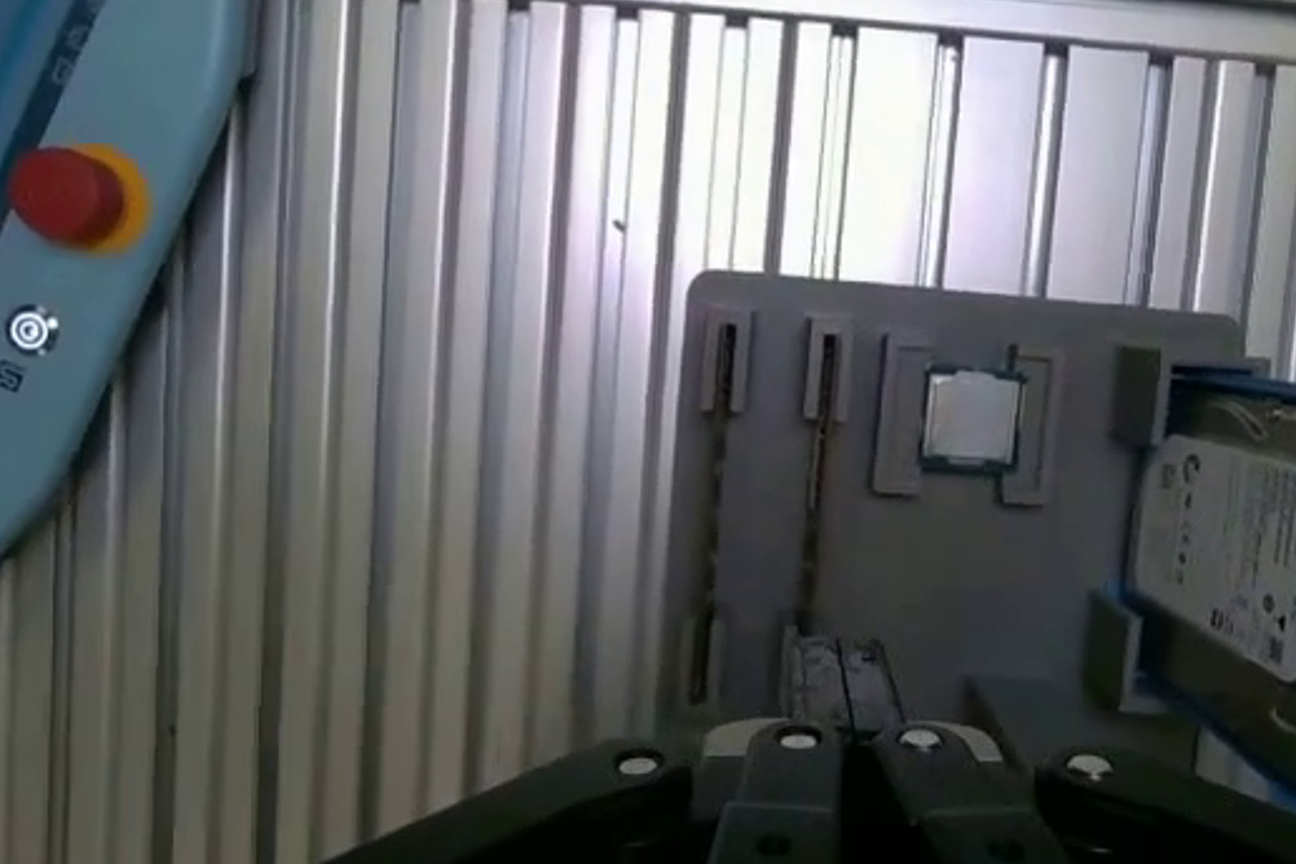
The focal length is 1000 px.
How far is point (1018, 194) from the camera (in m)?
0.368
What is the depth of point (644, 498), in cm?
37.5
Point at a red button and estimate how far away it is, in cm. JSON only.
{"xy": [66, 194], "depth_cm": 31.2}
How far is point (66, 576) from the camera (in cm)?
37.8
